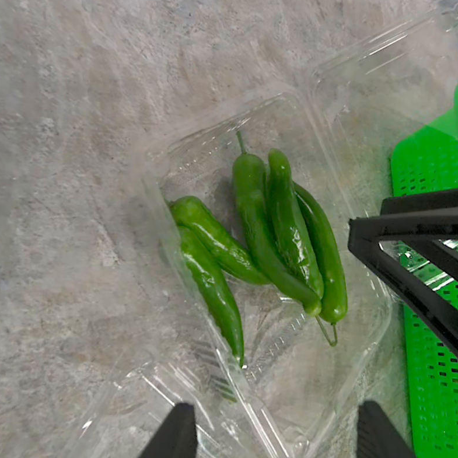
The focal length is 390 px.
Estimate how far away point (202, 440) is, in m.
0.221
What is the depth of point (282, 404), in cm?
26.5
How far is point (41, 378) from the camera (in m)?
0.176
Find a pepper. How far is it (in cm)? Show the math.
Pixel: (191, 212)
Edges: (178, 199), (255, 284)
Span in pixels = sqrt((255 - 178)**2 + (284 - 199)**2) = 115 px
Physical span ~ 6.7 cm
Depth = focal length * physical span / span in pixels = 390 * 6.7 / 115 = 22.7 cm
